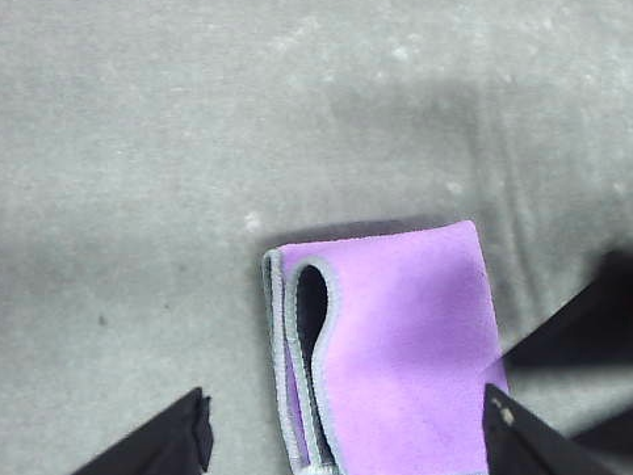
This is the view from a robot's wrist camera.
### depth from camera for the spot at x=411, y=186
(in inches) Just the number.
13.7

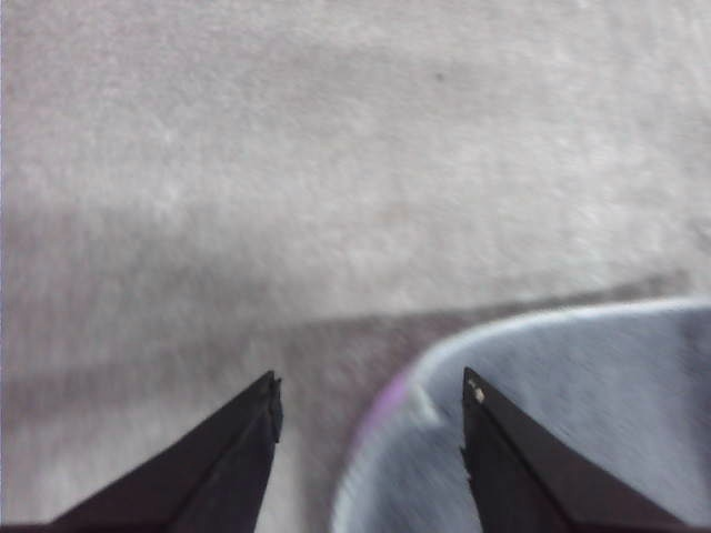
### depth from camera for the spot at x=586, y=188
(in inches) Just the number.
10.3

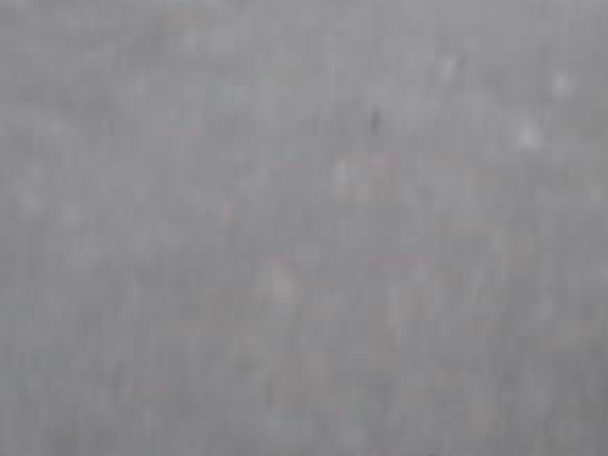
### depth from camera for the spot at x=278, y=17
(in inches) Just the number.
22.6

